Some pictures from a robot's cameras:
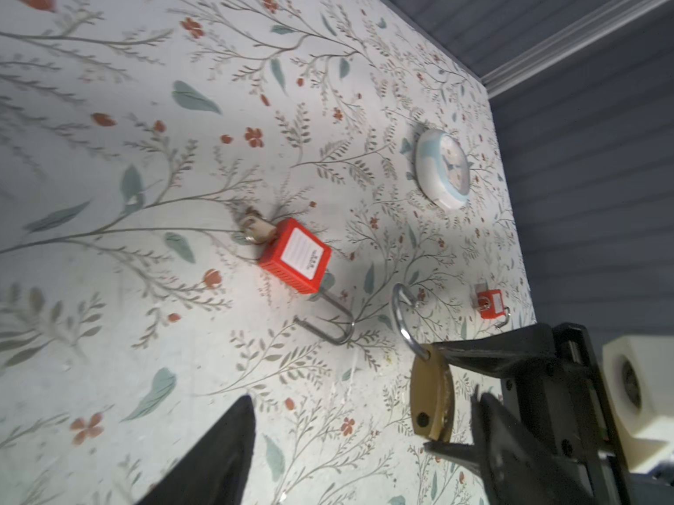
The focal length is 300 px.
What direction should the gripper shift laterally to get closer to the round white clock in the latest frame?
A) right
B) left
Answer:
A)
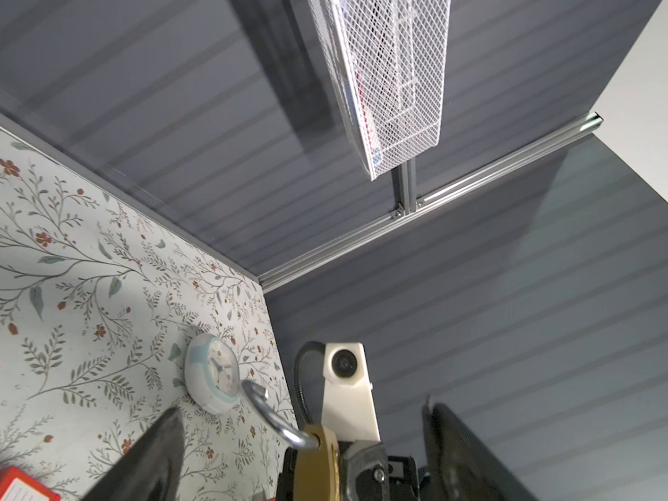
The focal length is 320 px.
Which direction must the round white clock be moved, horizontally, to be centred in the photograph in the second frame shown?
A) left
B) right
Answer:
B)
